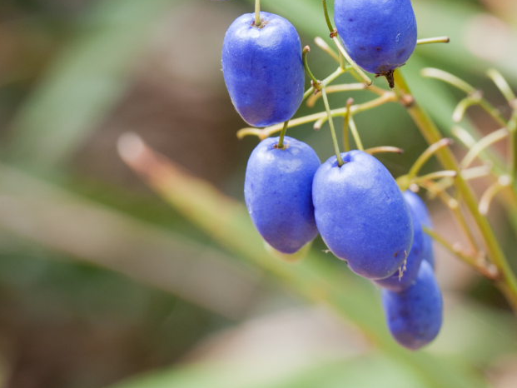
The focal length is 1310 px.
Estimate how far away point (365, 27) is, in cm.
14.4
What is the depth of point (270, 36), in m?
0.146
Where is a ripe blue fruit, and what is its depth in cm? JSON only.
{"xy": [362, 215], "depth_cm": 14.8}
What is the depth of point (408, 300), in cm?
16.2
